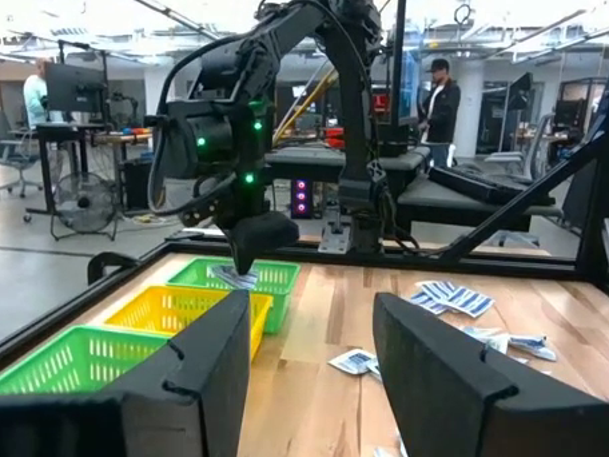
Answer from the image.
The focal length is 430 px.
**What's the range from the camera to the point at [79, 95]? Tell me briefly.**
Roughly 3.54 m from the viewpoint.

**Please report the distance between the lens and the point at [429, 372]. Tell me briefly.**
I'd estimate 0.08 m.

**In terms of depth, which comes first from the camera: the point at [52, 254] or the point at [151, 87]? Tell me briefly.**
That's the point at [52, 254].

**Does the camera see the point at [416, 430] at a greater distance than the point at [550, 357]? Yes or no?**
No.

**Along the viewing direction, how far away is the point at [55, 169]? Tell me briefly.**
3.79 m.

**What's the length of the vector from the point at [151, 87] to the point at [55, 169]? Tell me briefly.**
Straight line: 1.32 m.

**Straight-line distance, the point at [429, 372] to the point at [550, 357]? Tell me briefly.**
It's about 0.48 m.

